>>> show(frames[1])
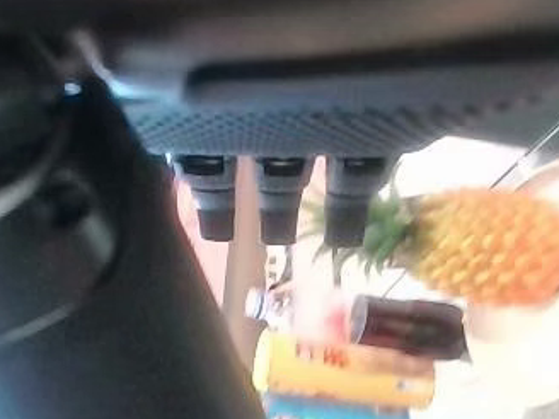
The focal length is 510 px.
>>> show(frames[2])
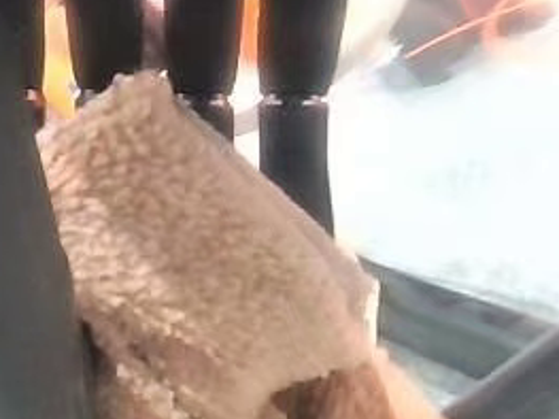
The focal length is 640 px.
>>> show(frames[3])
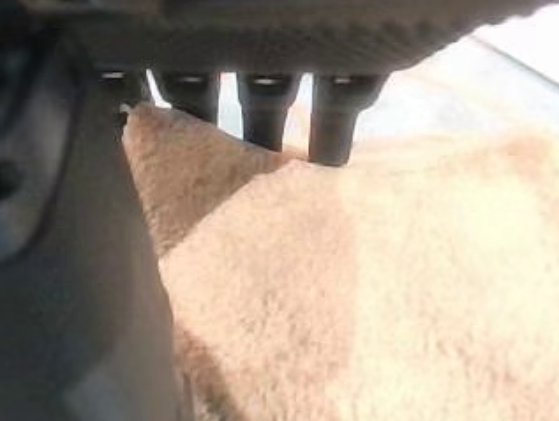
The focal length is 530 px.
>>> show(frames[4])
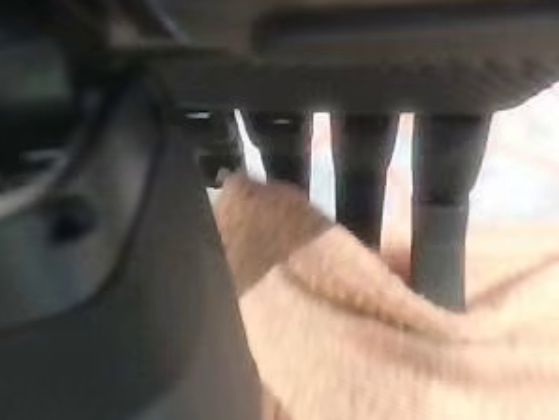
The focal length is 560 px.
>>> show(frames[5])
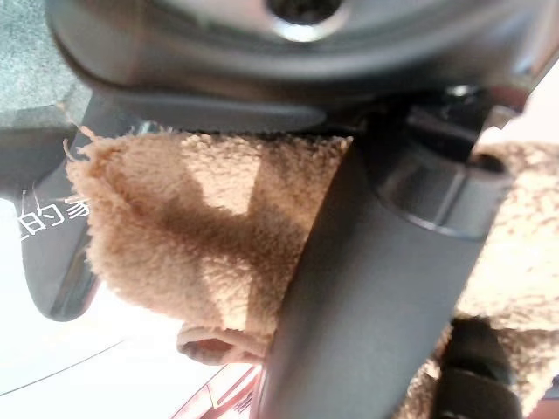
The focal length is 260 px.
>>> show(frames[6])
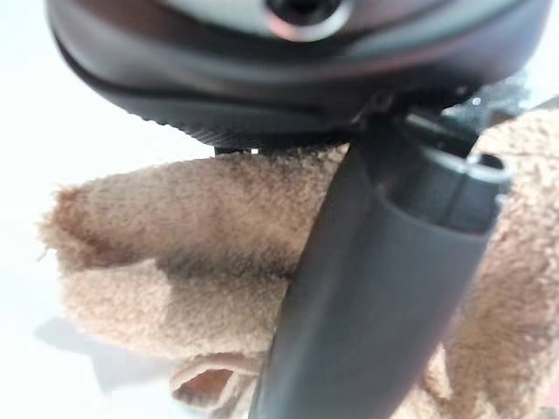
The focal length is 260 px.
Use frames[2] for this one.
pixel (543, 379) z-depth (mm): 193
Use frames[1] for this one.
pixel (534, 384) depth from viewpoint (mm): 365
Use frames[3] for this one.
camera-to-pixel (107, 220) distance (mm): 66
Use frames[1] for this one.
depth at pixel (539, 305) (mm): 382
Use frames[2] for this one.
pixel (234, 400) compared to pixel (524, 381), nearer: pixel (234, 400)
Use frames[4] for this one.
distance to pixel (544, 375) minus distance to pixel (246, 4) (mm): 84
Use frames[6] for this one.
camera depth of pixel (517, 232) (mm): 65
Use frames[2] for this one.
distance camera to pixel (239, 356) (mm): 85
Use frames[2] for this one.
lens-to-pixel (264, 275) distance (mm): 86
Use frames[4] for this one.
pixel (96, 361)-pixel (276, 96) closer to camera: pixel (96, 361)
